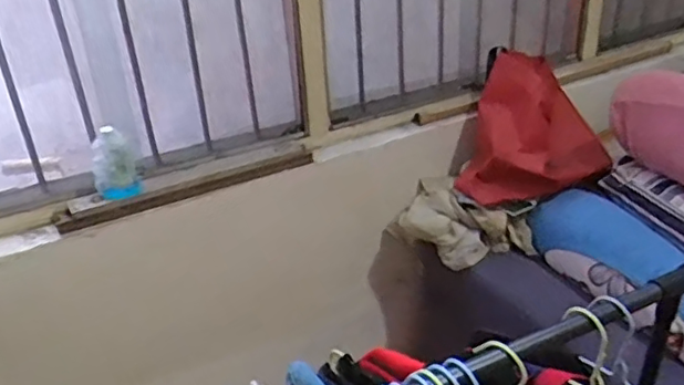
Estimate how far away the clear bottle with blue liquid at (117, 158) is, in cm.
129.3
